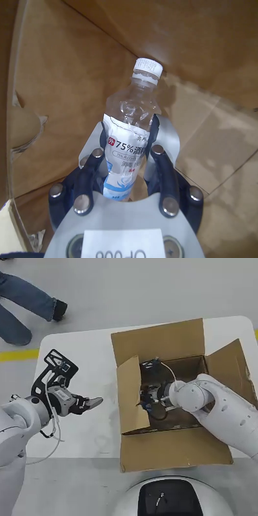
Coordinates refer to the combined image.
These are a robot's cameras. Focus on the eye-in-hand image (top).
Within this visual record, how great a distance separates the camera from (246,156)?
11.8 centimetres

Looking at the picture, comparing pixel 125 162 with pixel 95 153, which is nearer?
pixel 95 153

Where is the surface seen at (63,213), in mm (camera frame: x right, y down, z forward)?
(-36, 46, 63)

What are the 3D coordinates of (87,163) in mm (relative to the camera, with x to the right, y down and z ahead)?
(-29, 23, 82)

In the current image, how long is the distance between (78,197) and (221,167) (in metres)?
0.15

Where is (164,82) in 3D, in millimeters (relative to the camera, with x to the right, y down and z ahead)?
(48, -64, 159)

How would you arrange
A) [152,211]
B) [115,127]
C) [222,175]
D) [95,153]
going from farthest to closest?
1. [222,175]
2. [115,127]
3. [95,153]
4. [152,211]

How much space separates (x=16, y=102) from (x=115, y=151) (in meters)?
0.09

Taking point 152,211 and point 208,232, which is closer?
point 152,211

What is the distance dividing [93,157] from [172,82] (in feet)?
0.44

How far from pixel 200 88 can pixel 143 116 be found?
0.09m

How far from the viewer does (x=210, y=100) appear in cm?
13.1

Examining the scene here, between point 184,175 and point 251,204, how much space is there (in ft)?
0.26

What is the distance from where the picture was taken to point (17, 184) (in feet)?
0.45

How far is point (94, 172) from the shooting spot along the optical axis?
77mm

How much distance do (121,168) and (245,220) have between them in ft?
0.53

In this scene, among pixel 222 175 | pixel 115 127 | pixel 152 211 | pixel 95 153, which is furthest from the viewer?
pixel 222 175

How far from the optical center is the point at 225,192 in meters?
0.13

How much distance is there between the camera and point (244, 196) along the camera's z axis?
12.3 centimetres

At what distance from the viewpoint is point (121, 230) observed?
0.172 feet

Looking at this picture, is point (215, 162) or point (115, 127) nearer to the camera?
point (115, 127)

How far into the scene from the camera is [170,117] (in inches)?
6.30

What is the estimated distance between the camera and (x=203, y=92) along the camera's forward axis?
0.437ft
